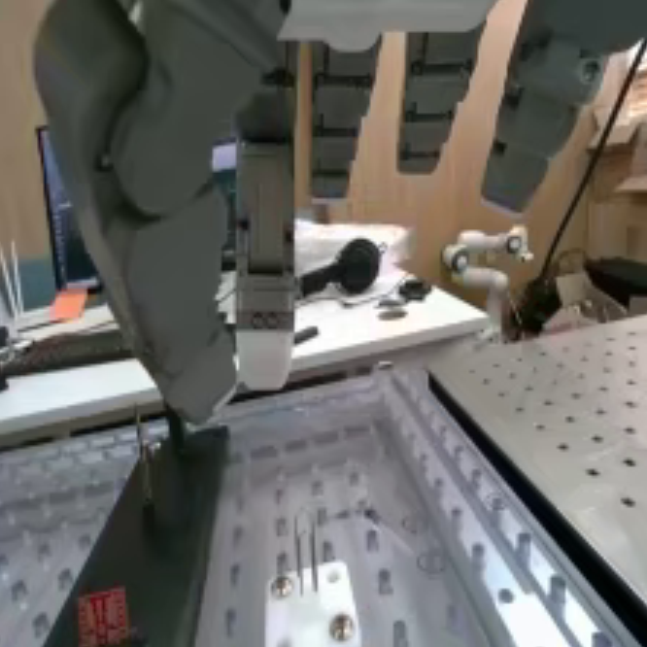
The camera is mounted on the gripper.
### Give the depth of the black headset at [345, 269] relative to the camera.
97.8 cm

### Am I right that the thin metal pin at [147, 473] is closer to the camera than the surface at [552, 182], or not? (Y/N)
Y

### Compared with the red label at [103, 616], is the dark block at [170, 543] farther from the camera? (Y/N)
Y

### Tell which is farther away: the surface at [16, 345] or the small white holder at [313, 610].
The surface at [16, 345]

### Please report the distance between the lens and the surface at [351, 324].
78.5 cm

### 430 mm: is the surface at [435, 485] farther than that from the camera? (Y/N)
N

